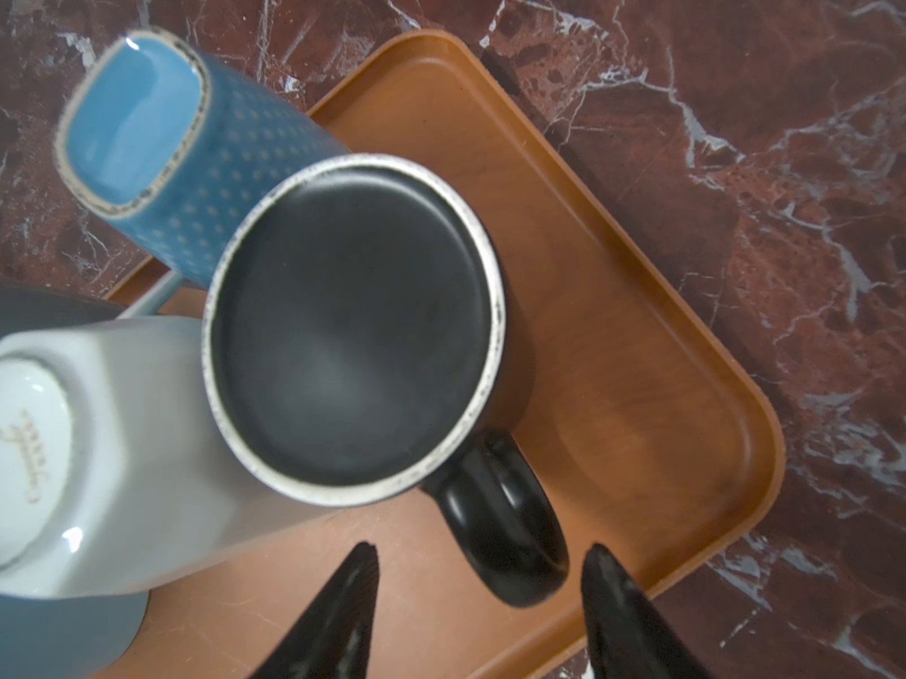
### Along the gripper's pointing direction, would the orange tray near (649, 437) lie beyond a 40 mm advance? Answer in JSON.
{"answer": true}

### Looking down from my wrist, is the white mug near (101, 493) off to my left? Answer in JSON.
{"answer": true}

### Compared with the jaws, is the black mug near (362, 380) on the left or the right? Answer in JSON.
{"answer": "left"}

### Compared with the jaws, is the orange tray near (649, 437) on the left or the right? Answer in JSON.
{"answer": "right"}

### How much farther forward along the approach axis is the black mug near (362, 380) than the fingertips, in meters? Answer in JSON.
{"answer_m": 0.017}

